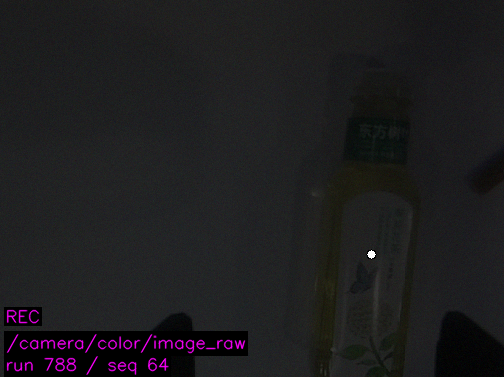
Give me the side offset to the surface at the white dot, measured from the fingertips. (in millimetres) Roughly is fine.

right by 35 mm

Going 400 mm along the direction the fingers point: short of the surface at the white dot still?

no

